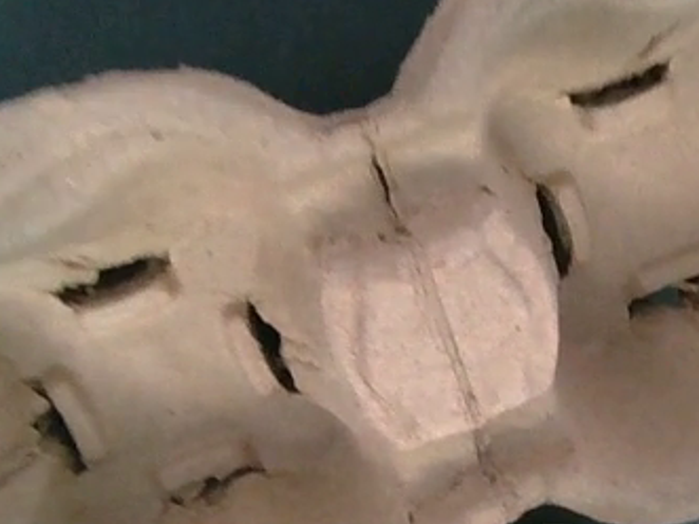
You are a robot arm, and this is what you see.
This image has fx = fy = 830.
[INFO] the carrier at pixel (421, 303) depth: 0.126 m
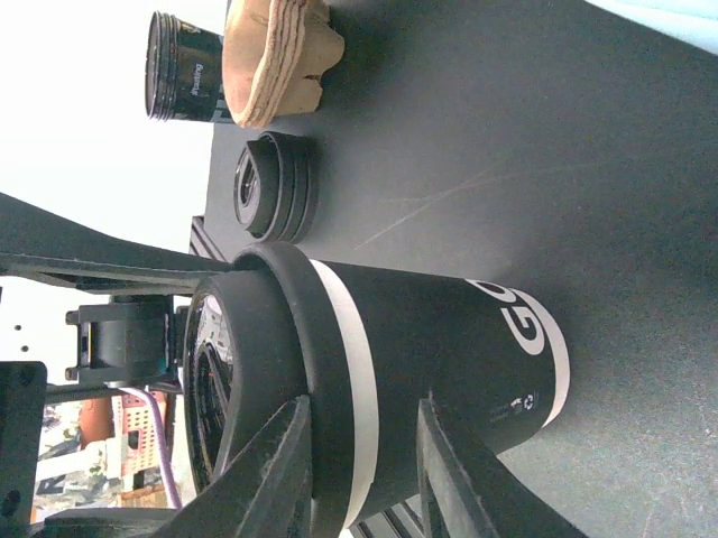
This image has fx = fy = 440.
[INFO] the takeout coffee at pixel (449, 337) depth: 0.118 m
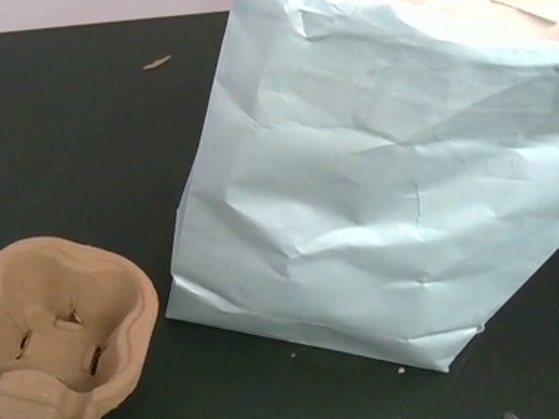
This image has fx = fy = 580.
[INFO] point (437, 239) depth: 0.303 m
